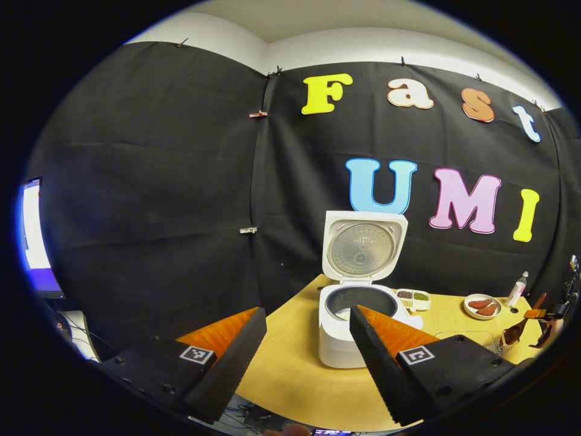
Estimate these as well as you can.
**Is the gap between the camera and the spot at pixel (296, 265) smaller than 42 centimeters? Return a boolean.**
false

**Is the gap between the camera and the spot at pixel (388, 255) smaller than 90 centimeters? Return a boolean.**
true

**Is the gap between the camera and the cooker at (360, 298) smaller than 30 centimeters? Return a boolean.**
false

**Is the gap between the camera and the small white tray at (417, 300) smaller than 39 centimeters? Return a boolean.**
false

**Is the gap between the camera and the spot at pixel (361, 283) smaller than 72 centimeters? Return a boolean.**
true

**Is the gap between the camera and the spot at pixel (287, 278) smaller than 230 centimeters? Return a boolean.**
true

